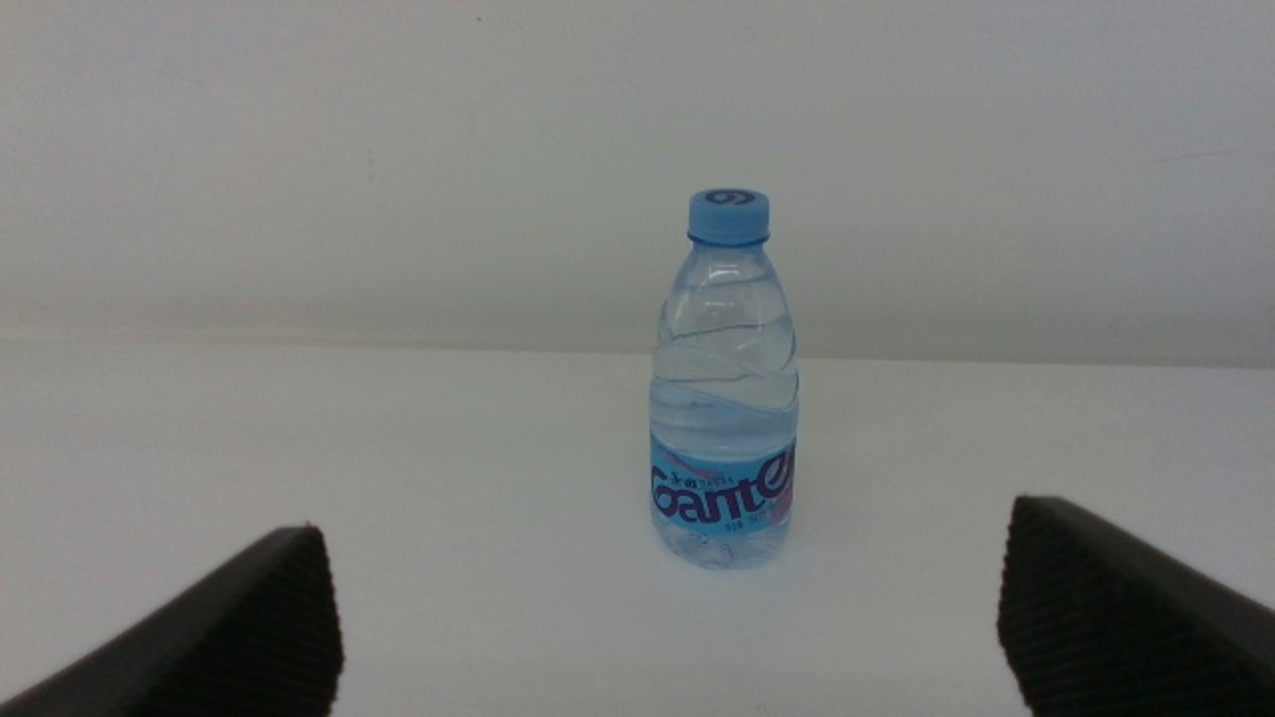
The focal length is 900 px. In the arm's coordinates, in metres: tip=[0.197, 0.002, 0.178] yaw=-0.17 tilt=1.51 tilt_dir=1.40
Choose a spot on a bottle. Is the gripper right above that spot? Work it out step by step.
Bottle: pixel (730, 379)
Going straight down, the gripper lands: below the picture
Gap right in the picture ≈ 0.031 m
Gap up in the picture ≈ 0.221 m
Picture right, in the arm's axes = (cos(yaw), sin(yaw)) = (cos(-0.17), sin(-0.17)) = (0.986, -0.169)
Picture up, in the arm's axes = (-sin(yaw), cos(yaw)) = (0.169, 0.986)
Move = gap right * picture right + gap up * picture up = 0.031 * (0.986, -0.169) + 0.221 * (0.169, 0.986) = (0.068, 0.213) m
New position = tip + move = (0.197, 0.002) + (0.068, 0.213) = (0.265, 0.215) m
Length of the move = sqrt(0.068^2 + 0.213^2) = 0.224 m
Lined up (within 0.02 m)? 0.224 >= 0.02, so no
